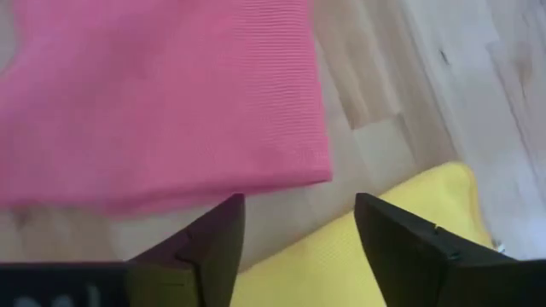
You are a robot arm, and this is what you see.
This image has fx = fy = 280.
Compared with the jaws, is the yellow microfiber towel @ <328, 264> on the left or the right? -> right
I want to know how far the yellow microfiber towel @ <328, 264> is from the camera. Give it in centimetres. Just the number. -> 13.8
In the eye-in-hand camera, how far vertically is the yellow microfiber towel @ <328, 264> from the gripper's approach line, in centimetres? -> down: 4.4
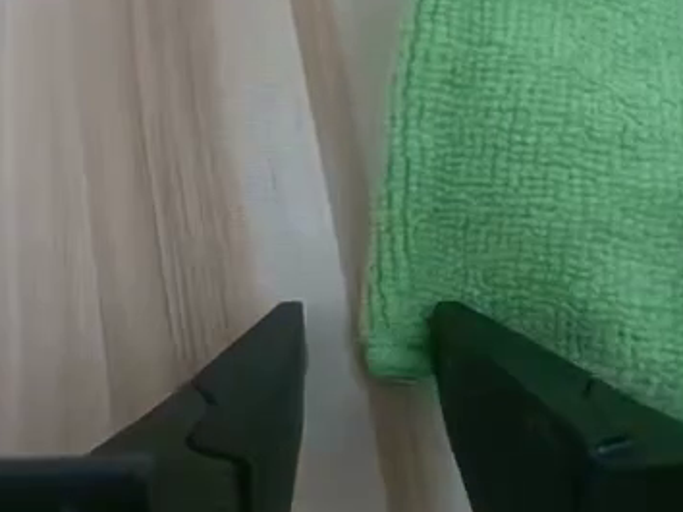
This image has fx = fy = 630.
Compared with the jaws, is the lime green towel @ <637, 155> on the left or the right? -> right
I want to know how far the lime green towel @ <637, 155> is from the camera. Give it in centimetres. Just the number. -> 10.4
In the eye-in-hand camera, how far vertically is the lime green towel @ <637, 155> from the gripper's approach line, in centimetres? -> up: 2.9
